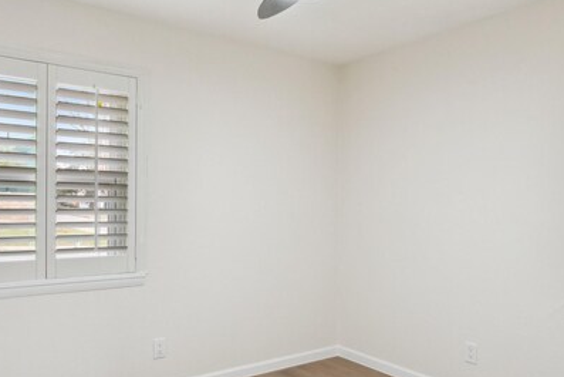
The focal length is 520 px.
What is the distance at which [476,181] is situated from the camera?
3.38 metres

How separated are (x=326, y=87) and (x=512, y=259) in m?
2.12

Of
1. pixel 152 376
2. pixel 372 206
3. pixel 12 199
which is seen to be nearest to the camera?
pixel 12 199

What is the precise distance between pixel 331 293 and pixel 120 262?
190 cm

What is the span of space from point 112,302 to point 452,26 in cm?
286

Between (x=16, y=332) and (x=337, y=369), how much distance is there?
232 cm

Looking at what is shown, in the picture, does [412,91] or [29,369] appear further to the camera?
[412,91]

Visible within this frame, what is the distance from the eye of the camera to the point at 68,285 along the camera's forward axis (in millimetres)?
3153

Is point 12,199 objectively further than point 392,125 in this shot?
No

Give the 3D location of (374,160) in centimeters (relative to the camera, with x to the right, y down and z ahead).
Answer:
(74, -22, 416)

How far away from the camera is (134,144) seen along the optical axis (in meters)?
3.40

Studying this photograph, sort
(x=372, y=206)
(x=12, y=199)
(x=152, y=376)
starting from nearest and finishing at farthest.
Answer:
(x=12, y=199), (x=152, y=376), (x=372, y=206)

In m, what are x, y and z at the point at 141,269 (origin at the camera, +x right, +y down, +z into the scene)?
(-0.92, 0.53, 3.44)

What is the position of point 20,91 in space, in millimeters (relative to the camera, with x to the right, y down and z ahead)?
(-1466, -540, 3011)

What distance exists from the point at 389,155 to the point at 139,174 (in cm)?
186

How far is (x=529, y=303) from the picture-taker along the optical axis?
305cm

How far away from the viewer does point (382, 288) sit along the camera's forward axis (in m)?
4.05

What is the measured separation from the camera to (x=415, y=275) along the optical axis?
3.78 m

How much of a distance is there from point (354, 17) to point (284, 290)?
2123mm

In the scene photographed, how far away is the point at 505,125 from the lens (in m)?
3.22

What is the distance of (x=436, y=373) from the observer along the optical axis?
11.7 feet

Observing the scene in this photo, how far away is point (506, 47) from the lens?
323 cm

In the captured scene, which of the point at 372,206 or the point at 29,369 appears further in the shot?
the point at 372,206
